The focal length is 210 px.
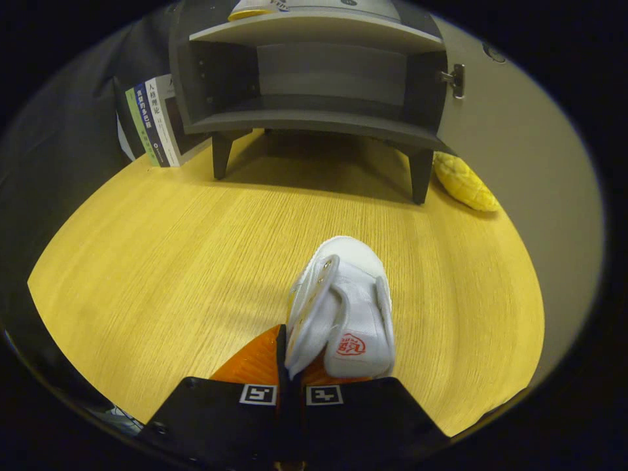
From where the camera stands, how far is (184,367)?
0.443 ft

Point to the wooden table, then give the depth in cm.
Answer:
[164,262], 21.4 cm

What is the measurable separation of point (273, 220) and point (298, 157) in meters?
0.18

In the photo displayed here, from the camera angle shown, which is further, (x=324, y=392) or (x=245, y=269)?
(x=245, y=269)

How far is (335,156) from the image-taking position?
0.38m

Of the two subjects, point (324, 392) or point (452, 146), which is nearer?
point (324, 392)

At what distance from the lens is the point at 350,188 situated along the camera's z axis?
31.1cm

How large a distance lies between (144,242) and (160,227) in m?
0.04

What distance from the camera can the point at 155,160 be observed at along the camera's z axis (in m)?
0.37

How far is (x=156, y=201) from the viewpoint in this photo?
0.963ft

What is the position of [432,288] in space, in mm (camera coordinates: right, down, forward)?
(130, 64, 201)

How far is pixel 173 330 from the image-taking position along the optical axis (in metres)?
0.16

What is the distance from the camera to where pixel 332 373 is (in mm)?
84

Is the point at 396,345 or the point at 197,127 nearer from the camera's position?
the point at 396,345

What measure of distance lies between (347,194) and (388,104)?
11.97 inches

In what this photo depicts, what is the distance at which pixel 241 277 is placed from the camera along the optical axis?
207 millimetres

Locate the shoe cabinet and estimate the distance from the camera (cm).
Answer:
[315, 121], 21.6 cm

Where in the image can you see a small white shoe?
[350,294]

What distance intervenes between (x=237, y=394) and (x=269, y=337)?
6.6 centimetres

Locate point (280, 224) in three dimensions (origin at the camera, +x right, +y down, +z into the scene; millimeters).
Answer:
(-41, -15, 257)
